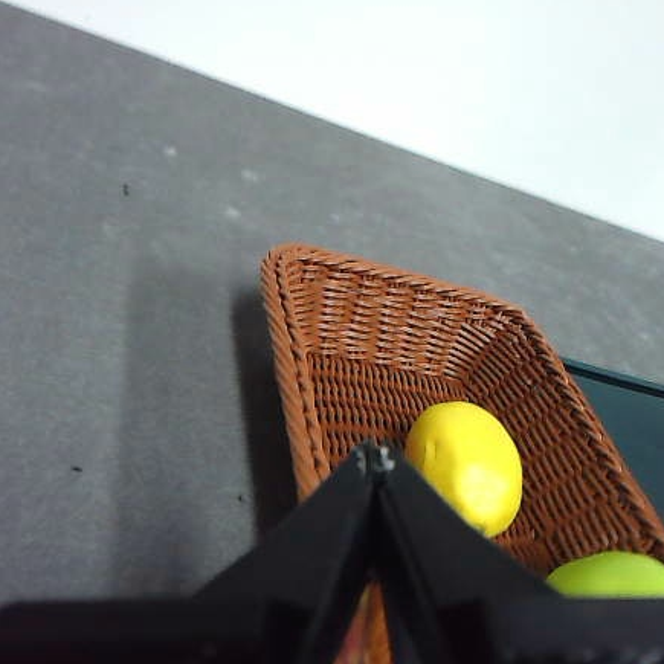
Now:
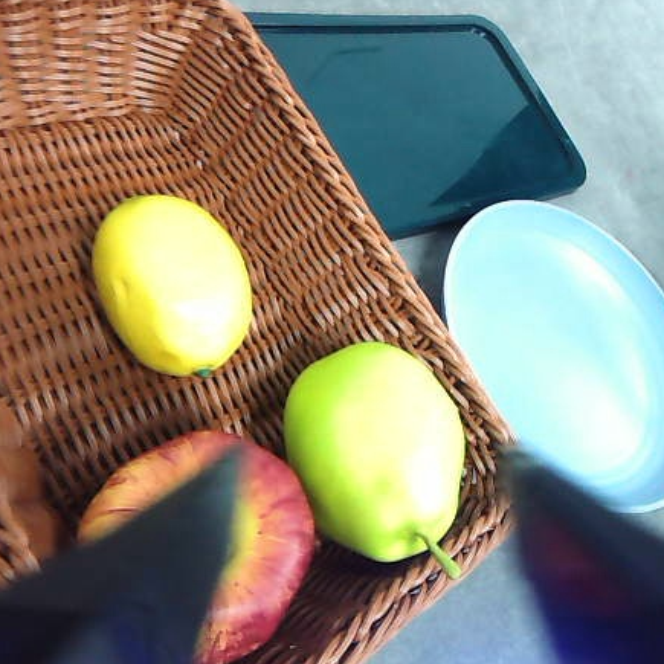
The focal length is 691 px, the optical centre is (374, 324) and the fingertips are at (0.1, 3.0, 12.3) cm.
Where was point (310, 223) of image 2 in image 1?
[570, 470]
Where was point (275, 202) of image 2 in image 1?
[541, 452]
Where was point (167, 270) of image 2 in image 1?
[469, 443]
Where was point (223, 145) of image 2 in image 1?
[503, 410]
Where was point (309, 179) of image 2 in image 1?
[574, 436]
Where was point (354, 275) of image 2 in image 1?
[608, 516]
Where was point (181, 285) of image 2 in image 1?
[478, 455]
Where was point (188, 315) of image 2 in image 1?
[478, 476]
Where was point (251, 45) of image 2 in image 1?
[541, 342]
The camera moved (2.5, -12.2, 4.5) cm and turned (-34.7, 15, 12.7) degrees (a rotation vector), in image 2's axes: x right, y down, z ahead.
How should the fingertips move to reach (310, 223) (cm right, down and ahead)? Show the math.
Match in image 1: (570, 470)
Lens distortion: small
Corrected for the turn = (570, 470) rotated by (34.7, -15, -12.7) degrees = (366, 9)
Parallax in y = 9 − 223 = -214 px
Pixels from centre = 9 − 324 = -315 px
Depth = (focal length × move down − pixels from centre × move ahead) ÷ parallax = (691 × (-12.2) − (-315) × 4.5) ÷ (-214) = (-8430.2 − (-1417.5)) ÷ (-214) = -7012.7 ÷ (-214) = 32.8 cm
Right of the camera = (x − centre x) × depth ÷ focal length = (310 − 374) × 32.8 ÷ 691 = -3.0 cm
Down from the camera = (y − centre y) × depth ÷ focal length = (223 − 324) × 32.8 ÷ 691 = -4.8 cm
From the fingertips = (right, down, depth) − fingertips = (-3.0, -4.8, 32.8) − (0.1, 3.0, 12.3) = (-3.1, -7.8, 20.5) cm
Would closing now pinch that exact spot? no
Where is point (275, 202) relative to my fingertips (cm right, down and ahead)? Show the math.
Match in image 1: (541, 452)
Lens distortion: small
Corrected for the turn = (541, 452) rotated by (34.7, -15, -12.7) degrees = (334, -6)
Parallax in y = -6 − 202 = -208 px
Pixels from centre = -6 − 324 = -330 px
Depth = (focal length × move down − pixels from centre × move ahead) ÷ parallax = (691 × (-12.2) − (-330) × 4.5) ÷ (-208) = (-8430.2 − (-1485)) ÷ (-208) = -6945.2 ÷ (-208) = 33.4 cm
Right of the camera = (x − centre x) × depth ÷ focal length = (275 − 374) × 33.4 ÷ 691 = -4.8 cm
Down from the camera = (y − centre y) × depth ÷ focal length = (202 − 324) × 33.4 ÷ 691 = -5.9 cm
From the fingertips = (right, down, depth) − fingertips = (-4.8, -5.9, 33.4) − (0.1, 3.0, 12.3) = (-4.9, -8.9, 21.1) cm
Would closing now pinch that exact spot? no
